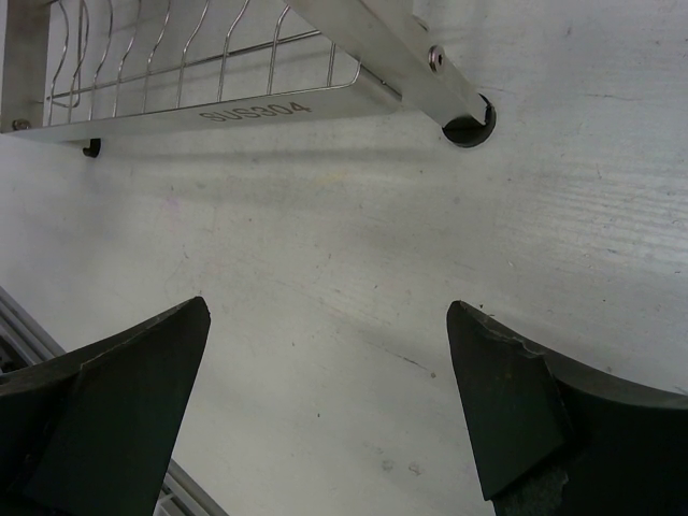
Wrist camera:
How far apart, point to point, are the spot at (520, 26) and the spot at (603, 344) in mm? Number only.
140
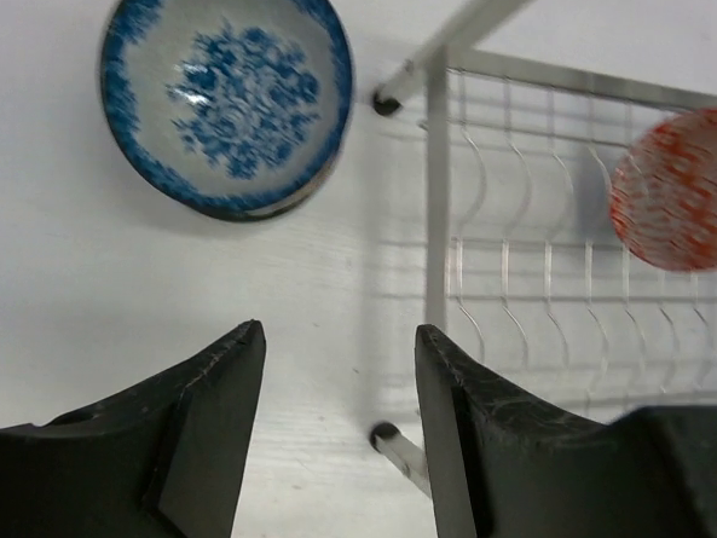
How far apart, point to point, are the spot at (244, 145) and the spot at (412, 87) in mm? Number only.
134
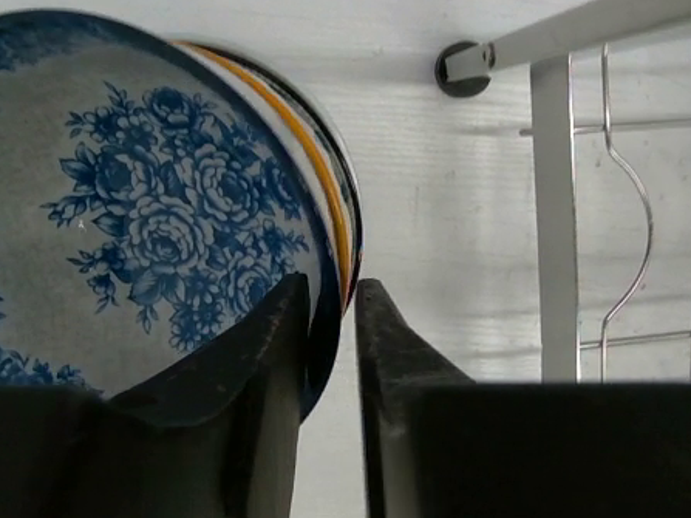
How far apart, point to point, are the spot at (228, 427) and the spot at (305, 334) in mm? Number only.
72
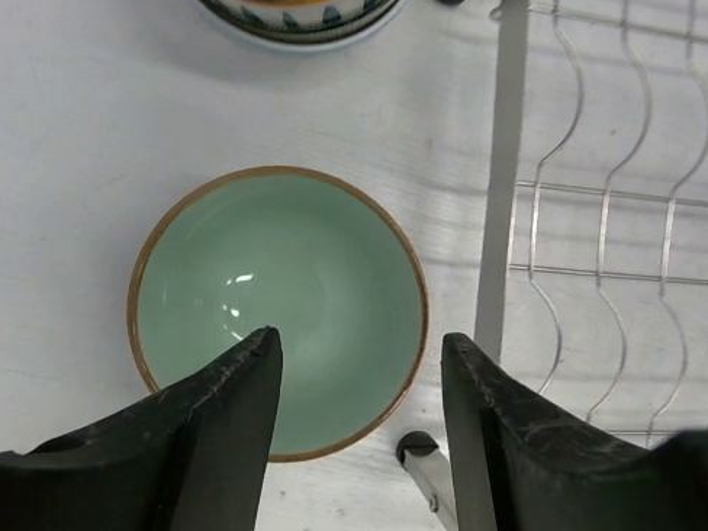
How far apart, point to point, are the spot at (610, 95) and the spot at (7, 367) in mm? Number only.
355
